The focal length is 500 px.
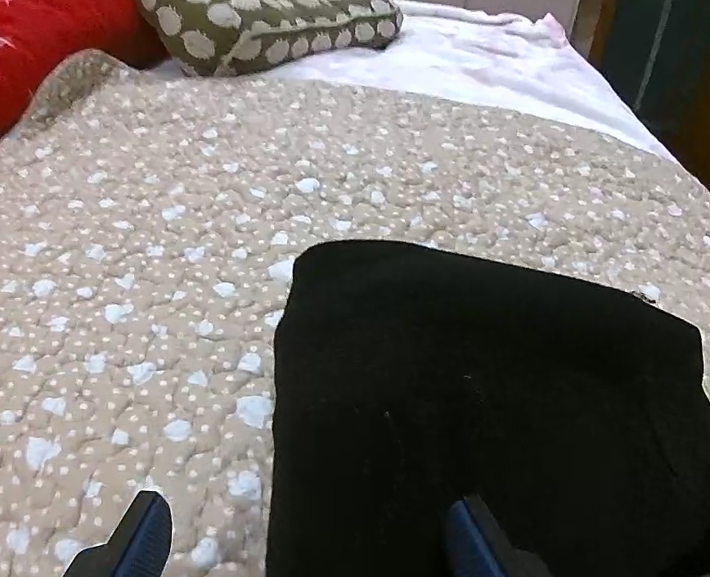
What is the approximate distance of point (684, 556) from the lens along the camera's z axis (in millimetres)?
146

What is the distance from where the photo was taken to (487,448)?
0.160m

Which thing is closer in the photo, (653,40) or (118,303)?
(118,303)

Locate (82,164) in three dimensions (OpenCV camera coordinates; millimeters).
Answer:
(-220, -112, 367)

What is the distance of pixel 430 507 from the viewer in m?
0.143

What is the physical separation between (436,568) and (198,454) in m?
0.104

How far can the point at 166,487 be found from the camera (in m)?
0.170

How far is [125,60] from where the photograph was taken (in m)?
0.526

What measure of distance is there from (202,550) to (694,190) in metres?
0.626

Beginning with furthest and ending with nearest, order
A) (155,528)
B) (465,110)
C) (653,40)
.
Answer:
1. (653,40)
2. (465,110)
3. (155,528)

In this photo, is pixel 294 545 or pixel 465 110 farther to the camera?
pixel 465 110

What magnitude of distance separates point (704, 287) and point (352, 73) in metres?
0.459

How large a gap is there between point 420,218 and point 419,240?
2.1 centimetres

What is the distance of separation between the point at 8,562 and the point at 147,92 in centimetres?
45.6

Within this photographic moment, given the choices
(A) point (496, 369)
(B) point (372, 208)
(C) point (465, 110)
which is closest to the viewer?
(A) point (496, 369)

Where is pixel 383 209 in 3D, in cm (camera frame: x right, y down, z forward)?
(1.9, -5.3, 33.4)

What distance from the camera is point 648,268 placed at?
34.2 cm

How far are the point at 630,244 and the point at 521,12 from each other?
5.865 feet

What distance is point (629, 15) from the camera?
229.5 centimetres

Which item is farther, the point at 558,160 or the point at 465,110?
the point at 465,110

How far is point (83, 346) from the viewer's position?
22.1 centimetres

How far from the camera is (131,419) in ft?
0.633

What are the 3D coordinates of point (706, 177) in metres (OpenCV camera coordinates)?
(2.076, -0.760, 2.420)
